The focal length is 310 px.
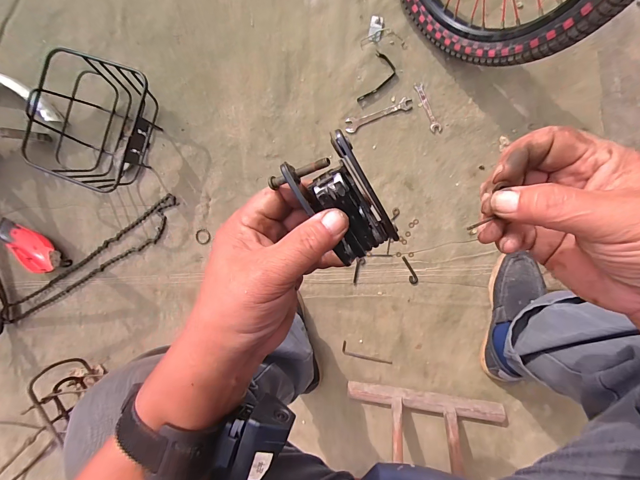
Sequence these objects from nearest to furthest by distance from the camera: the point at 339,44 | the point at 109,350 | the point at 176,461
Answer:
the point at 176,461
the point at 339,44
the point at 109,350

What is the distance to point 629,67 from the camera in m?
0.627

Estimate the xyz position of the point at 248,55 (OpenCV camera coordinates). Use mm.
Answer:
(-163, -421, 698)

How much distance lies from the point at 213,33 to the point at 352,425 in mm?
946

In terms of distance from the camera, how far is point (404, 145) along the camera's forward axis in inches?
26.48

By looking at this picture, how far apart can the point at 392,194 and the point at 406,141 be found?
11.7cm

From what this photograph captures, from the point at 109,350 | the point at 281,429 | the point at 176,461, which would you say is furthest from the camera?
the point at 109,350

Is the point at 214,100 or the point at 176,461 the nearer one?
the point at 176,461

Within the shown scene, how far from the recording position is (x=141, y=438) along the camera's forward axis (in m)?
0.191

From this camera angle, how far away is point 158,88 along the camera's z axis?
72.4 cm

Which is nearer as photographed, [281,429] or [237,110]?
[281,429]

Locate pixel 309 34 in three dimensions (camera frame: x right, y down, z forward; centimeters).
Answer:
(-2.4, -46.1, 68.8)

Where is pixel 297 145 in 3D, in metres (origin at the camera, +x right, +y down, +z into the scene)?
(-0.052, -0.221, 0.712)

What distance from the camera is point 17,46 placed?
2.320ft

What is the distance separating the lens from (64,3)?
713 mm

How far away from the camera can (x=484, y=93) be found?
654 mm

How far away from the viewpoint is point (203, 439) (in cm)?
19.4

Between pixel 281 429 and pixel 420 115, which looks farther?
pixel 420 115

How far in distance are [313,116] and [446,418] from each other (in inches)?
28.00

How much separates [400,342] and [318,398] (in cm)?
22.7

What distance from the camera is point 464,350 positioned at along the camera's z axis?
2.185ft

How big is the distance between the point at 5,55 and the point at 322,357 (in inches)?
40.18

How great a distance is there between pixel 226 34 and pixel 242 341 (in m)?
0.754
